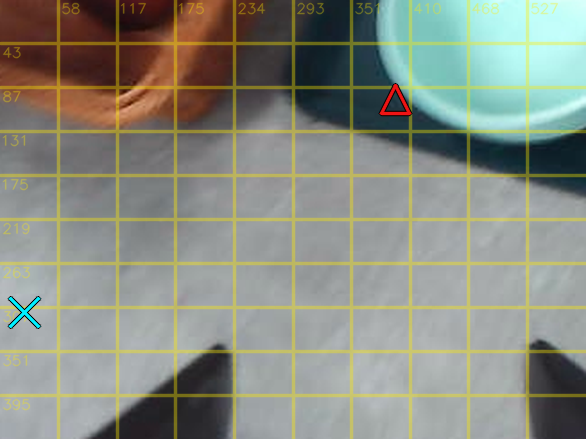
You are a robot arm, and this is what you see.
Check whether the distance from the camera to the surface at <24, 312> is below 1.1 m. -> Yep
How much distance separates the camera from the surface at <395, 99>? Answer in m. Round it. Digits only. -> 0.39
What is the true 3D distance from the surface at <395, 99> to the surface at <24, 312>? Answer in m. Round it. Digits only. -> 0.23
